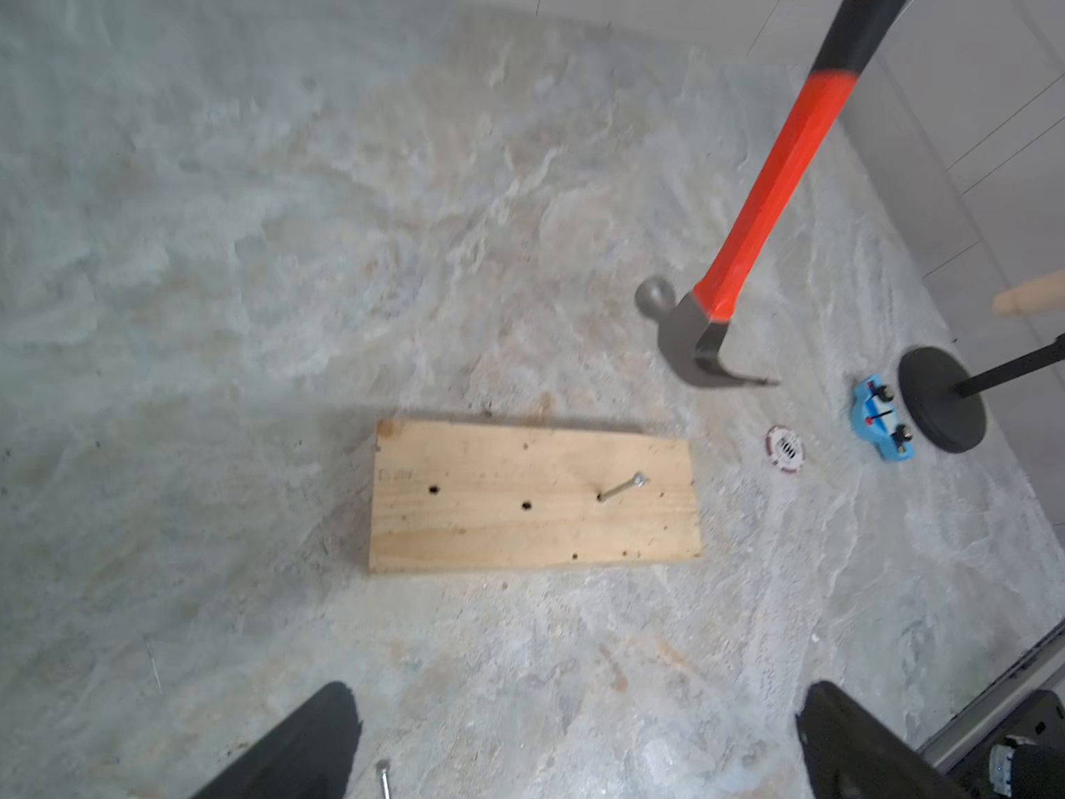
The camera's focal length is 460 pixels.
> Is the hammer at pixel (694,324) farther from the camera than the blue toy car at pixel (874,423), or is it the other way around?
the blue toy car
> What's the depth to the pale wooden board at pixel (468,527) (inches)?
approx. 9.8 inches
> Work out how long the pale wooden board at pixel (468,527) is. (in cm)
approx. 19.2 centimeters
